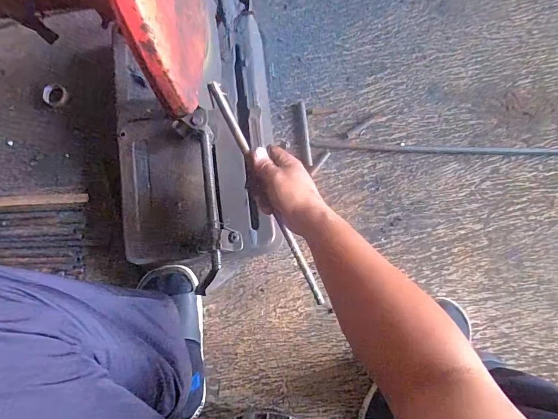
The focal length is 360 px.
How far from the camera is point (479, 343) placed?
0.583m

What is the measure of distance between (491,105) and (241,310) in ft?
1.969

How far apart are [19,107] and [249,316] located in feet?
1.975

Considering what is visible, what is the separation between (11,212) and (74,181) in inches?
4.61

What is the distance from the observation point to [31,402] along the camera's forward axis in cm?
28.4

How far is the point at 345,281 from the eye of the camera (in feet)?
1.192

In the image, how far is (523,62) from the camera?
0.657m

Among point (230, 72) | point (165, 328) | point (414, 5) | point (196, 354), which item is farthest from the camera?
point (414, 5)

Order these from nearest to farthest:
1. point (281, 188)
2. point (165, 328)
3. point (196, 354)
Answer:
1. point (281, 188)
2. point (165, 328)
3. point (196, 354)

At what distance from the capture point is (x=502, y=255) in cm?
60.3

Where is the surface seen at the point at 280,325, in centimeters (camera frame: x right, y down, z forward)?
(0.5, 20.8, 63.6)

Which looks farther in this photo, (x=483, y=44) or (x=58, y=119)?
(x=58, y=119)

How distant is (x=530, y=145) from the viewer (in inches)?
24.79

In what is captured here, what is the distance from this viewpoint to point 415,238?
631mm

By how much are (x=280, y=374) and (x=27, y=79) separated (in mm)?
740

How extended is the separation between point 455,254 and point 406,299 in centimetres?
35.6

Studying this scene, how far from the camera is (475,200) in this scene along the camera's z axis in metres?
0.624

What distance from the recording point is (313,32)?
72.1cm

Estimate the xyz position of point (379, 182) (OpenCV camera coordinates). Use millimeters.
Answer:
(187, -48, 652)

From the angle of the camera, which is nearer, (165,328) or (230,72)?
(165,328)

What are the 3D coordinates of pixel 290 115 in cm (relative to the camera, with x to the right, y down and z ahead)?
(2.5, -17.9, 70.2)

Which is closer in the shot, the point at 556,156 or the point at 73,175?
the point at 556,156

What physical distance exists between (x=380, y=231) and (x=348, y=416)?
32.6 cm
